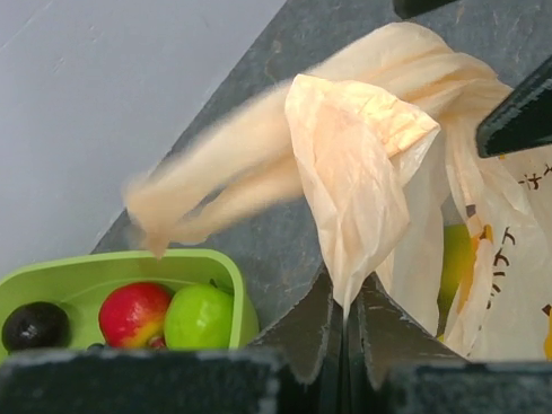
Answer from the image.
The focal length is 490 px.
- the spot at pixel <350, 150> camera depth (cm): 11
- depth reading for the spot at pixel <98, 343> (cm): 55
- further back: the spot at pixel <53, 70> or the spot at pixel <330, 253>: spot at pixel <53, 70>
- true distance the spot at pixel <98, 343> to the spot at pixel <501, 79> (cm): 53
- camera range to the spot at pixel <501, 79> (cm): 53
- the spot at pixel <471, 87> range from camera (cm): 19
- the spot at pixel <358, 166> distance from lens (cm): 11
